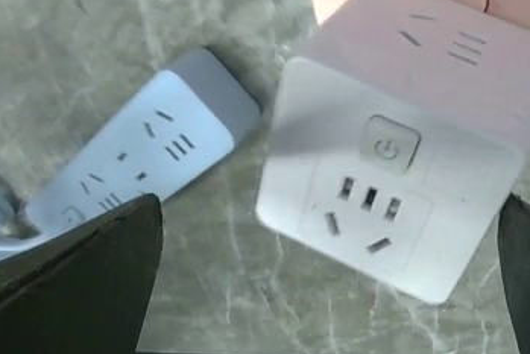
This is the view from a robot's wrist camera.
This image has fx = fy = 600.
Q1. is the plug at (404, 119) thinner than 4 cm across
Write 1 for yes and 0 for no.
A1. 0

